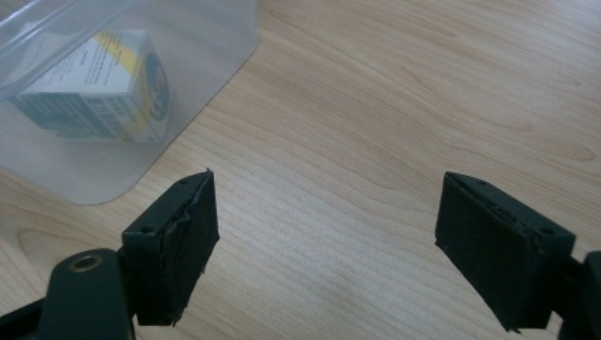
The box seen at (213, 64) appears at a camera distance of 193 mm.
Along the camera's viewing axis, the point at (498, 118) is 214 mm out.
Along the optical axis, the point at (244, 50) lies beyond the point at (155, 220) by 148 mm.
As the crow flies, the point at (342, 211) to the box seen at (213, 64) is 121 mm.
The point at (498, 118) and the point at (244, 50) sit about 184 mm from each other.
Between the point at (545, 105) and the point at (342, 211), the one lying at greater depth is the point at (545, 105).
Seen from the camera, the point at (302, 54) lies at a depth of 231 mm.
